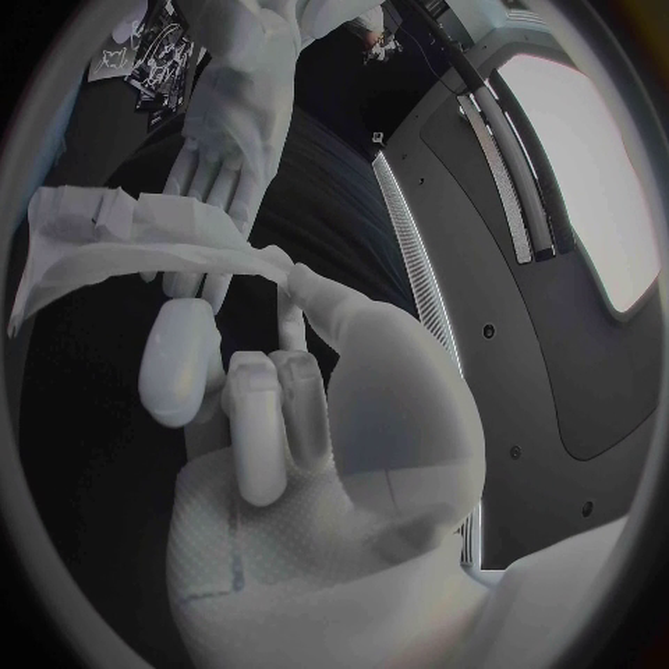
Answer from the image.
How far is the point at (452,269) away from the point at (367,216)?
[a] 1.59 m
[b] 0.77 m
b
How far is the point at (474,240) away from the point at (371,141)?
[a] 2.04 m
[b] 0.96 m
a
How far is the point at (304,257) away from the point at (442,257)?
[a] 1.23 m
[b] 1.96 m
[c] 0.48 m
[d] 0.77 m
a
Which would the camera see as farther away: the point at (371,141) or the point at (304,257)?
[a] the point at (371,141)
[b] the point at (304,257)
a
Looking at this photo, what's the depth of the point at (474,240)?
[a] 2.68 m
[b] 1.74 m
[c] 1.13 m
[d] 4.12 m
c
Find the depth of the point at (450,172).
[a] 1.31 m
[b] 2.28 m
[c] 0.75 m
a
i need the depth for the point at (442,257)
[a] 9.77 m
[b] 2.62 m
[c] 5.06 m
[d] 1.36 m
d
